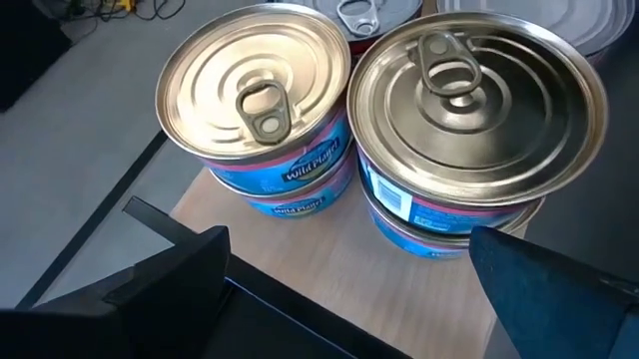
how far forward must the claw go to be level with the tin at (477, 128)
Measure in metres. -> 0.015 m
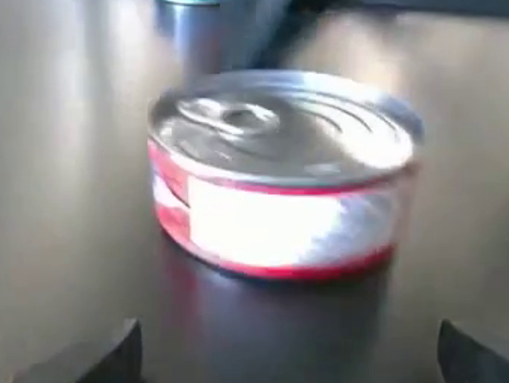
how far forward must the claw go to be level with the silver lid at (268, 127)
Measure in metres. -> 0.041 m
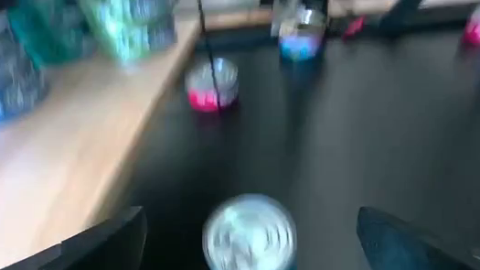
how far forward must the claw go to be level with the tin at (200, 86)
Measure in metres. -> 0.385 m
